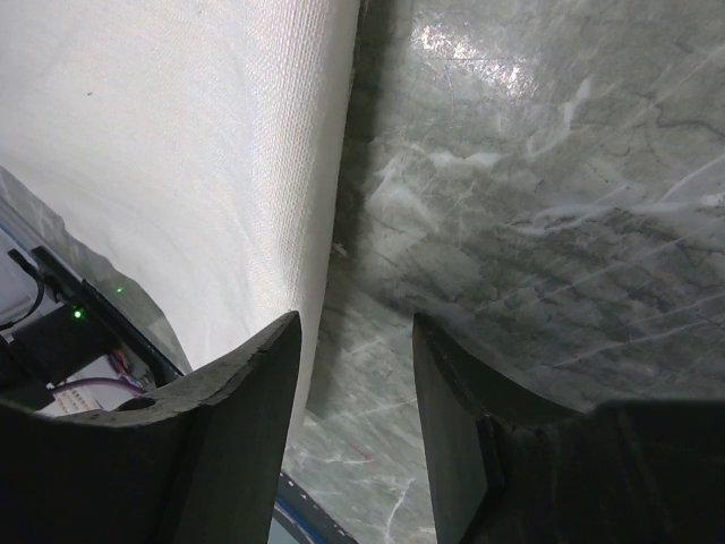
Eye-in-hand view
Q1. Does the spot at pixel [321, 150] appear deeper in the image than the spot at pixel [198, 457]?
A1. yep

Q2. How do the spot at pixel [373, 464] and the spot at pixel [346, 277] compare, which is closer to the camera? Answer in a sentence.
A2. The spot at pixel [346, 277] is closer.

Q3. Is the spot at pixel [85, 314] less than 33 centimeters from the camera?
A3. nope

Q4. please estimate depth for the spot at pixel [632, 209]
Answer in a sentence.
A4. That's 9.1 centimeters.

